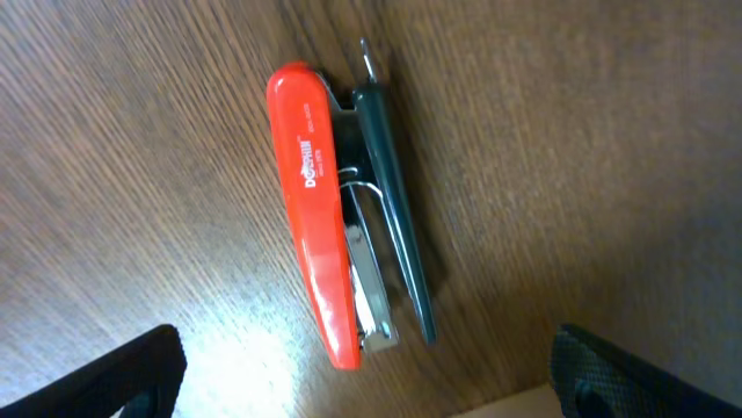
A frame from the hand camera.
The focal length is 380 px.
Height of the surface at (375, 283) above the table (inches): 0.7
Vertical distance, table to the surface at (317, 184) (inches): 0.9
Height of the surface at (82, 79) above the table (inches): 0.0
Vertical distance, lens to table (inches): 4.7
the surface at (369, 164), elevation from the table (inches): 0.7
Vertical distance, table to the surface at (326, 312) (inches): 0.8
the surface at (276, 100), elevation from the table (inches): 0.8
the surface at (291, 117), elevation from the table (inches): 0.9
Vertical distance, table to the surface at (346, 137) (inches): 0.7
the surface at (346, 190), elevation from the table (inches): 0.6
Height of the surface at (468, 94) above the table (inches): 0.0
